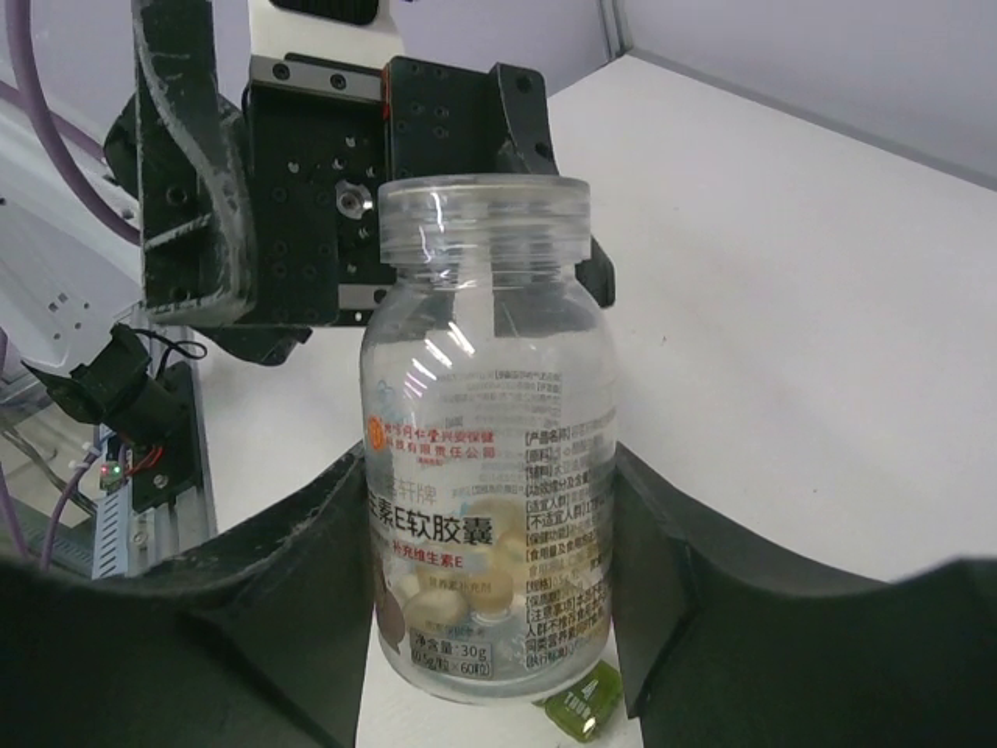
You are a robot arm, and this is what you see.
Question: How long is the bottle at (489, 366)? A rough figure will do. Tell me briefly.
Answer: A ruler laid along the bottle at (489, 366) would read about 4in.

